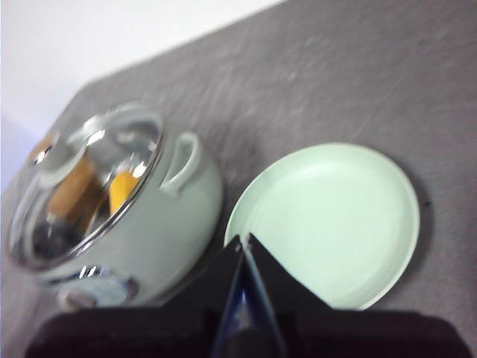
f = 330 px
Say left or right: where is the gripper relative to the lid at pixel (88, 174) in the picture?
right
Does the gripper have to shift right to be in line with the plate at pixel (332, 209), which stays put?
yes
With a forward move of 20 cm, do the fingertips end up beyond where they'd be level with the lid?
no
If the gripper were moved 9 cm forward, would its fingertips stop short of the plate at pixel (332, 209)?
yes
